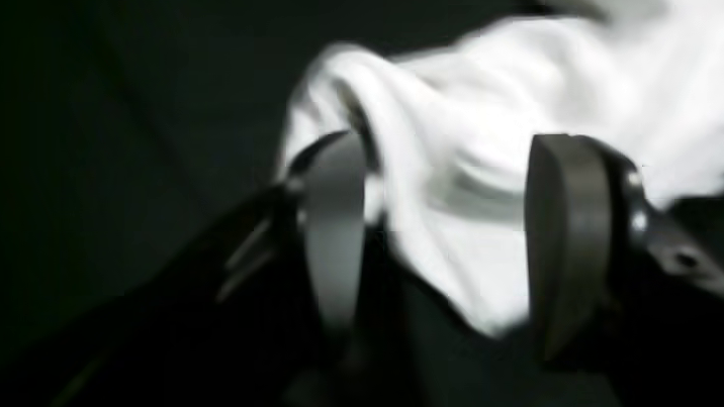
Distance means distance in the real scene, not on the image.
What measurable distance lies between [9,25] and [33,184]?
0.304 feet

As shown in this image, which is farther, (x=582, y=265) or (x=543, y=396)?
(x=543, y=396)

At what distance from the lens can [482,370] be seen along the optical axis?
213 millimetres

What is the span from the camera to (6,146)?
27.6 cm

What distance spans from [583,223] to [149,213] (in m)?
0.214

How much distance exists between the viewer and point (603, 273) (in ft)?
0.256

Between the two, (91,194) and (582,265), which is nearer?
(582,265)

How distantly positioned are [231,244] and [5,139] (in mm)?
241

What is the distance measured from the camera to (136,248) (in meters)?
0.248

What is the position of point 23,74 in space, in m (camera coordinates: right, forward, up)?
(-0.157, 0.291, 0.061)

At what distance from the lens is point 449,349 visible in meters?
0.218

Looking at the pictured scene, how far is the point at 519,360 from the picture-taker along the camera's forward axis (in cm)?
21.3

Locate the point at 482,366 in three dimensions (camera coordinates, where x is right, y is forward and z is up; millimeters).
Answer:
(49, 214, -65)

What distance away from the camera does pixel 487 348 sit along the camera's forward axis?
8.51 inches

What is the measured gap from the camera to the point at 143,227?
0.827 feet

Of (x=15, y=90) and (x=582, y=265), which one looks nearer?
(x=582, y=265)

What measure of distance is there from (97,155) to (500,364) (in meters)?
0.199

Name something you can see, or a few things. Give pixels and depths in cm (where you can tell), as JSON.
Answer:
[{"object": "t-shirt", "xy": [712, 46]}, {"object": "table", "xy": [4, 46], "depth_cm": 29.9}]
